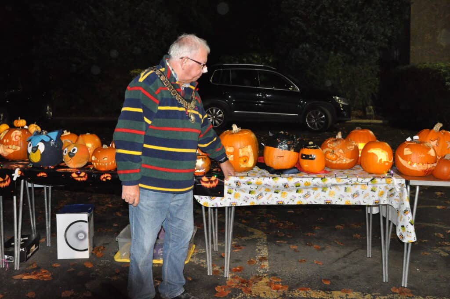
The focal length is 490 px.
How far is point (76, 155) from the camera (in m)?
4.24
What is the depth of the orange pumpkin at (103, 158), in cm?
416.8
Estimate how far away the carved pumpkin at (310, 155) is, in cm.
410.9
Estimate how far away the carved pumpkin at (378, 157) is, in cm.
411.3
